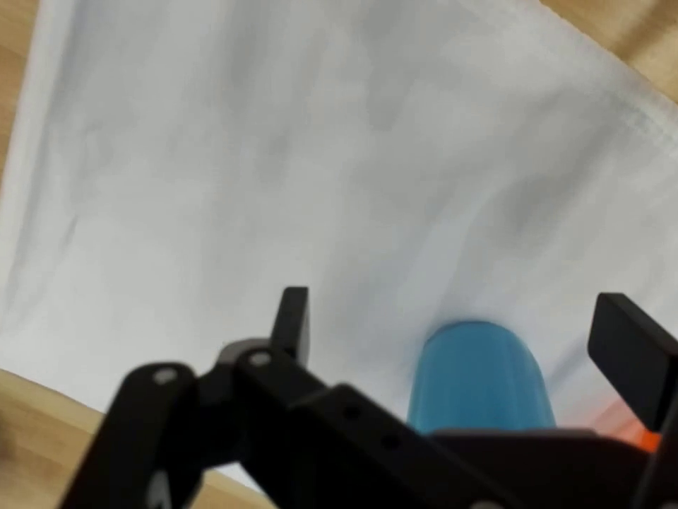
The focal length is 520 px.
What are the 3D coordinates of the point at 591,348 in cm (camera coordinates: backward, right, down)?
(-15.7, 7.8, 2.9)

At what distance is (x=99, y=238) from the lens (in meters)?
0.252

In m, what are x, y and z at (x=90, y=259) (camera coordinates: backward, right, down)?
(-0.260, -0.122, 0.002)

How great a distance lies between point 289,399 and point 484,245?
140 mm

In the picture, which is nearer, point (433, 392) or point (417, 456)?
point (417, 456)

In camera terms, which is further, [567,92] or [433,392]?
[433,392]

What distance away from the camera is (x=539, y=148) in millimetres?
189

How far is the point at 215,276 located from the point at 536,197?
0.149m

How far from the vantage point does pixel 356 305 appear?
0.244 m

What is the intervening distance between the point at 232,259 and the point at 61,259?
0.295 feet

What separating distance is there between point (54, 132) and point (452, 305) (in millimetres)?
188

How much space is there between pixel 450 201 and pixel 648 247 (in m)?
0.080

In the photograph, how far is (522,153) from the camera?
191 millimetres

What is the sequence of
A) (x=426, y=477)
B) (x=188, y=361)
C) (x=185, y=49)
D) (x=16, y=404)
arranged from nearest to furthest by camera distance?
(x=426, y=477) → (x=185, y=49) → (x=188, y=361) → (x=16, y=404)

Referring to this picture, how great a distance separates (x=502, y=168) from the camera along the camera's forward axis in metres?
0.195

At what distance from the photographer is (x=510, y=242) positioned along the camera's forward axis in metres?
0.211

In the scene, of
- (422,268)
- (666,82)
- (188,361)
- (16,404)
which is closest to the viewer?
(666,82)

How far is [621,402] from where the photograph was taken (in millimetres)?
244

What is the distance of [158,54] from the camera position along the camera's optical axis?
0.198m

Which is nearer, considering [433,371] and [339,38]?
[339,38]

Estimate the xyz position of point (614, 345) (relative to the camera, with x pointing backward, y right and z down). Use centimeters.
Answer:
(-14.3, 7.8, 2.6)

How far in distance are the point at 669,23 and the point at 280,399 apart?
167 mm

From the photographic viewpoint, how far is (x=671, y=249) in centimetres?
19.8
